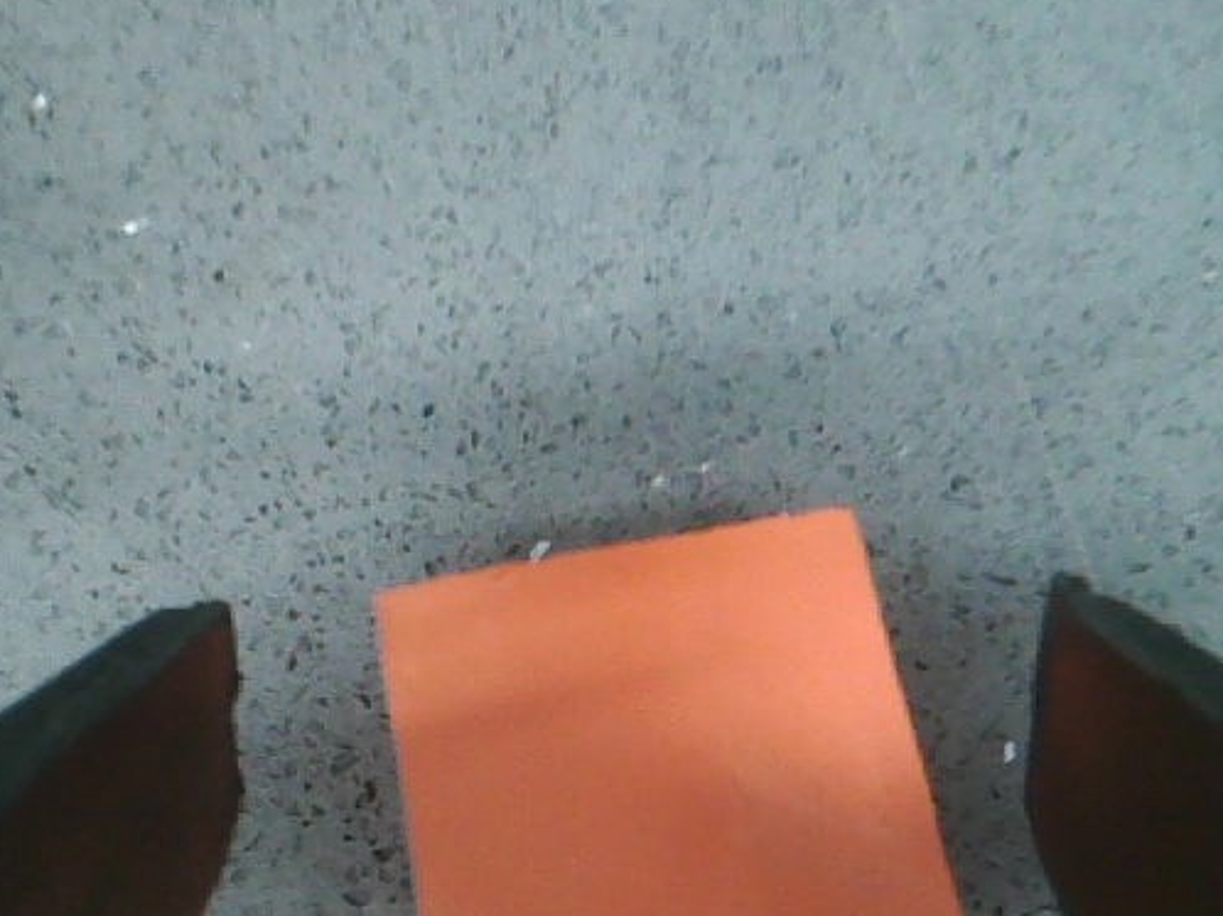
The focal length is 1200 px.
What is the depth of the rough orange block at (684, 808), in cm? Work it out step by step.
True size ≈ 5.6 cm
Endpoints: (415, 847), (923, 774)
Size in the image = √((923 - 415)² + (847 - 774)²) = 513 px
Distance from the camera = focal length × true size / size in the image = 1200 × 5.6 / 513 = 13.1 cm
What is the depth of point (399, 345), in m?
0.217
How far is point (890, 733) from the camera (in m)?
0.137
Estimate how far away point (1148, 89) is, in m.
0.253
